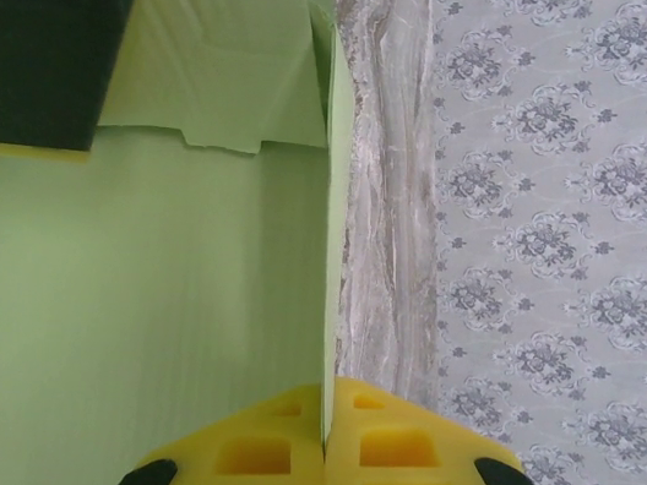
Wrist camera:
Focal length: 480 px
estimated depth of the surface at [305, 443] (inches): 2.7
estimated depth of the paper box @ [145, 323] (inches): 5.1
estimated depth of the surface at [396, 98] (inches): 14.9
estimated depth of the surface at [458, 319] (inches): 19.9
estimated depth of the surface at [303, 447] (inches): 2.7
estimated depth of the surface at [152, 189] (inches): 5.2
